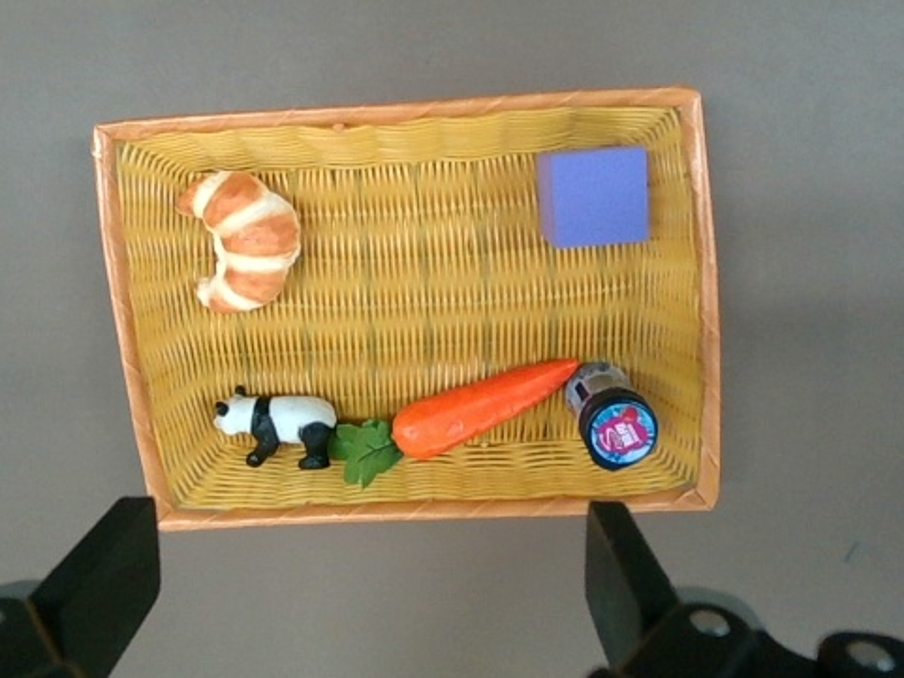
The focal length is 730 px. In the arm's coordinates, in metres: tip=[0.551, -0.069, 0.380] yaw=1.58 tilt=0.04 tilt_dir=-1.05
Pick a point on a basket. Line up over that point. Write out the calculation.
Basket: at (425, 288)
Going straight down, the gripper lands at: (420, 298)
Error right in the image ≈ 0.003 m
Error up in the image ≈ 0.008 m
Image right, in the arm's axes = (cos(yaw), sin(yaw)) = (cos(1.58), sin(1.58)) = (-0.009, 1.000)
Image up, in the arm's axes = (-sin(yaw), cos(yaw)) = (-1.000, -0.009)
Move = error right · image right + error up · image up = 0.003 · (-0.009, 1.000) + 0.008 · (-1.000, -0.009) = (-0.008, 0.003) m
New position = tip + move = (0.551, -0.069) + (-0.008, 0.003) = (0.543, -0.066) m
Length of the move = √((-0.008)² + 0.003²) = 0.009 m
Lined up to begin with (within 0.02 m)? 0.009 < 0.02, so yes
